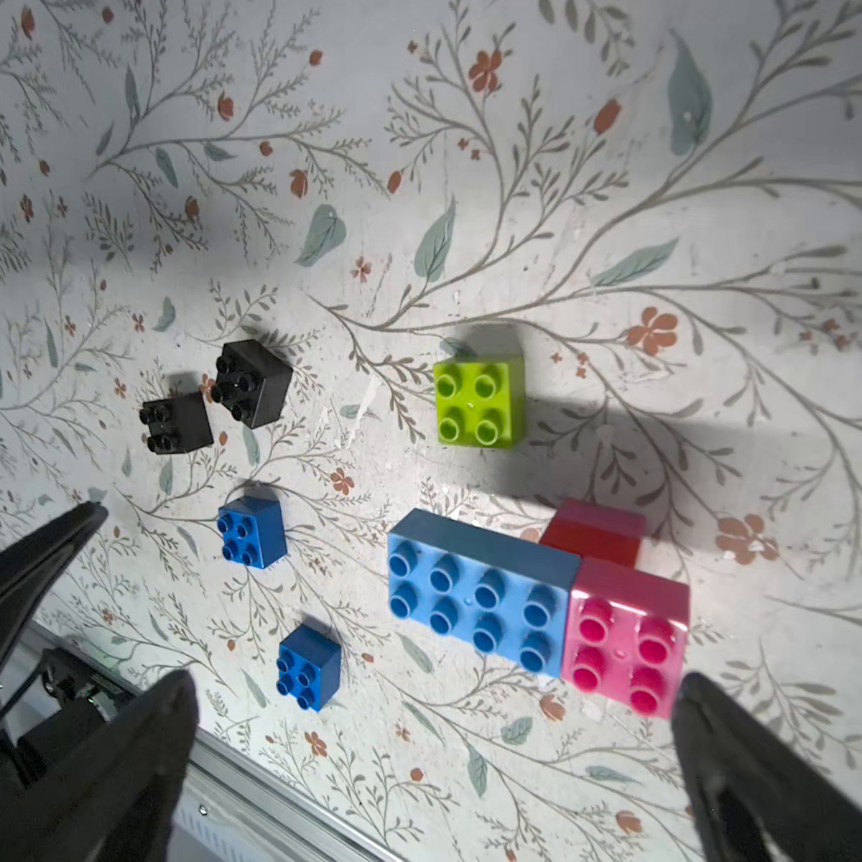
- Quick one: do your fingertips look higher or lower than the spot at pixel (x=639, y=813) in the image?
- higher
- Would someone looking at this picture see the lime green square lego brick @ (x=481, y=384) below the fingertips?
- no
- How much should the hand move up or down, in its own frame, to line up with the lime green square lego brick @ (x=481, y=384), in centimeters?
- 1.8 centimetres up
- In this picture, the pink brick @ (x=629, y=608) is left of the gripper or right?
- right
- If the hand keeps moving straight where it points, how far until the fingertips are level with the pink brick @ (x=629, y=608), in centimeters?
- 3.7 centimetres
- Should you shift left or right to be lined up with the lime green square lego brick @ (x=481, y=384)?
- right
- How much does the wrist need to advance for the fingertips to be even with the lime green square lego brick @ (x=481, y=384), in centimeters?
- 10.6 centimetres
